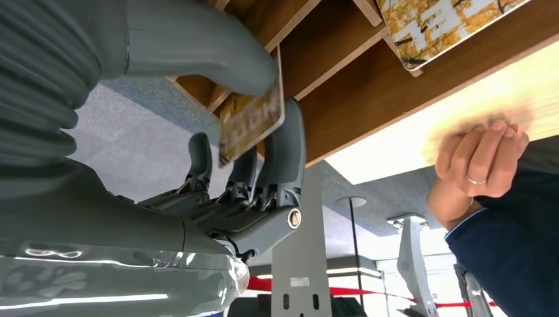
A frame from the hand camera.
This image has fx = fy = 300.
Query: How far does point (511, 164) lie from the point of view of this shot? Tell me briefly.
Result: 33.1 centimeters from the camera.
